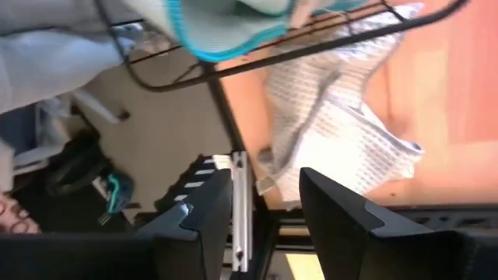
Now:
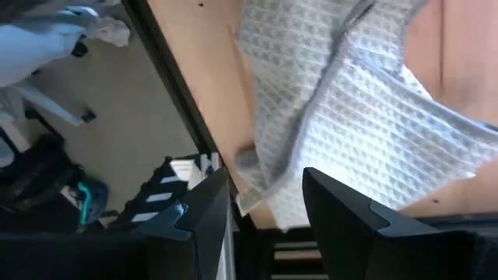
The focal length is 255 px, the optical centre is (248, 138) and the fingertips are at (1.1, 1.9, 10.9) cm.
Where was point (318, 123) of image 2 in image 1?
[309, 136]
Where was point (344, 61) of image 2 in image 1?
[325, 102]
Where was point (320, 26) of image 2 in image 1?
[312, 82]
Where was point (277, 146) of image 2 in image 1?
[285, 149]
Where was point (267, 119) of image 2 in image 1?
[280, 132]
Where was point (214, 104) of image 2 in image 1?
[246, 119]
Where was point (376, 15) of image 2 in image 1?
[346, 76]
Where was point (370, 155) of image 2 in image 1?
[343, 158]
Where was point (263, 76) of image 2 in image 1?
[279, 107]
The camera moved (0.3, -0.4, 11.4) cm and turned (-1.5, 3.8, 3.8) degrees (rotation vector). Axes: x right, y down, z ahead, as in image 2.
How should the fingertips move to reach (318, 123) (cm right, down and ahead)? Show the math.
Same point in image 1: (309, 136)
Lens distortion: small
With the camera's turn undone = (309, 136) rotated by (1.5, -3.8, -3.8) degrees = (291, 126)
Parallax in x = 291 - 318 = -27 px
Pixels from centre = 291 - 248 = 43 px
Depth = (focal length × move right - pixels from centre × move ahead) / parallax = (255 × 0.3 - 43 × 11.4) / (-27) = (76.5 - 490.2) / (-27) = -413.7 / (-27) = 15.3 cm
Right of the camera = (x - centre x) × depth / focal length = (318 - 248) × 15.3 / 255 = 4.2 cm
Down from the camera = (y - centre y) × depth / focal length = (123 - 138) × 15.3 / 255 = -0.9 cm
Offset = (right, down, depth) - fingertips = (4.2, -0.9, 15.3) - (1.1, 1.9, 10.9) = (3.1, -2.8, 4.4) cm
Would closing now pinch that exact spot? no
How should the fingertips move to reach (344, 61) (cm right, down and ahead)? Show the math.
Same point in image 1: (325, 102)
Lens distortion: small
With the camera's turn undone = (325, 102) rotated by (1.5, -3.8, -3.8) degrees = (304, 91)
Parallax in x = 304 - 344 = -40 px
Pixels from centre = 304 - 248 = 56 px
Depth = (focal length × move right - pixels from centre × move ahead) / parallax = (255 × 0.3 - 56 × 11.4) / (-40) = (76.5 - 638.4) / (-40) = -561.9 / (-40) = 14.0 cm
Right of the camera = (x - centre x) × depth / focal length = (344 - 248) × 14.0 / 255 = 5.3 cm
Down from the camera = (y - centre y) × depth / focal length = (61 - 138) × 14.0 / 255 = -4.2 cm
Offset = (right, down, depth) - fingertips = (5.3, -4.2, 14.0) - (1.1, 1.9, 10.9) = (4.2, -6.1, 3.1) cm
Would closing now pinch that exact spot? no
